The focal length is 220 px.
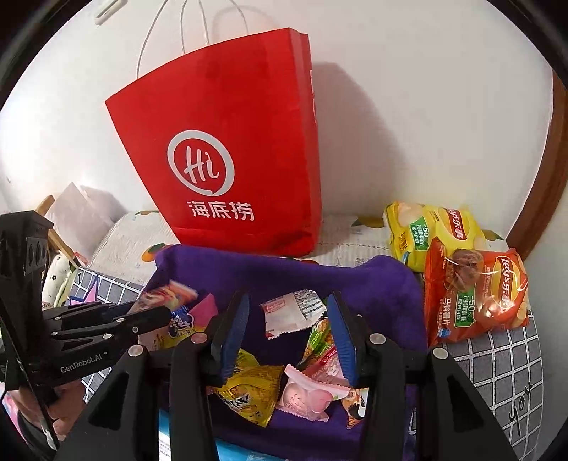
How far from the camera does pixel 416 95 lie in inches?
8.01

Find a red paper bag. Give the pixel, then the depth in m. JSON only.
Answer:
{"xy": [227, 149], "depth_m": 0.186}

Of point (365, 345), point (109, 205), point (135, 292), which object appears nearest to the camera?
point (365, 345)

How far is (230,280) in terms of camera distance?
27.1 cm

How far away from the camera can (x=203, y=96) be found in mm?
148

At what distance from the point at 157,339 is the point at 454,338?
320mm

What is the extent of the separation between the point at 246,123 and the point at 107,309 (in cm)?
20.7

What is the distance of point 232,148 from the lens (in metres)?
0.185

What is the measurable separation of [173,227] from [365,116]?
0.324 meters

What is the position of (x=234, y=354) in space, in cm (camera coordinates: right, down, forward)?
(-2.2, 4.5, 7.7)

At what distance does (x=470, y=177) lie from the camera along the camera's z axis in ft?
0.857

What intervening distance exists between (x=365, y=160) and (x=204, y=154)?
22.3cm

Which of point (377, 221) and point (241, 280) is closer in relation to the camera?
point (241, 280)

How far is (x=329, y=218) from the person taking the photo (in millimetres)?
355

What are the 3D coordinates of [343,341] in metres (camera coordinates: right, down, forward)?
(0.023, 0.042, 0.083)

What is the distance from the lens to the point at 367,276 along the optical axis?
0.766 feet

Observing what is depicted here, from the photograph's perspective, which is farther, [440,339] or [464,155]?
[464,155]

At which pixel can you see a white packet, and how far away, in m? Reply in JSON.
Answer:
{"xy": [291, 312], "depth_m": 0.204}

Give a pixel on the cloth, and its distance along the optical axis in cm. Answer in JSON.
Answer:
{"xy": [372, 283], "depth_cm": 22.9}

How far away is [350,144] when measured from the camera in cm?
28.0
